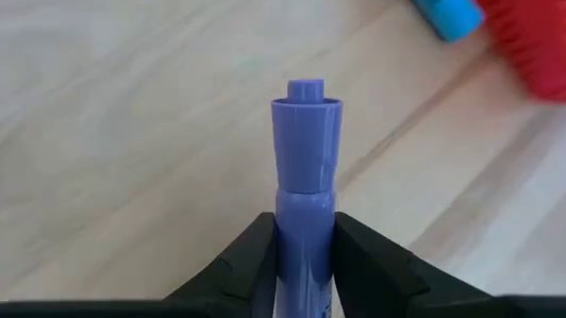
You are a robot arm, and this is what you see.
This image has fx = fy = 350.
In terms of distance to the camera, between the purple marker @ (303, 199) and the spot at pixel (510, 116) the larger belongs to the spot at pixel (510, 116).
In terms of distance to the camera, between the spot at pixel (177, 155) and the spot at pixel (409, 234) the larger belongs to the spot at pixel (409, 234).
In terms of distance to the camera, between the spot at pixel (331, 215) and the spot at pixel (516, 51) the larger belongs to the spot at pixel (516, 51).
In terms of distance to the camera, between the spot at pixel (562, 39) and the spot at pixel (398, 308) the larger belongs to the spot at pixel (562, 39).
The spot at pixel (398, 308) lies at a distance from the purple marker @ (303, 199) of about 1.3 inches.
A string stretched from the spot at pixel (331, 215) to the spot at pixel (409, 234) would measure 3.5 inches.
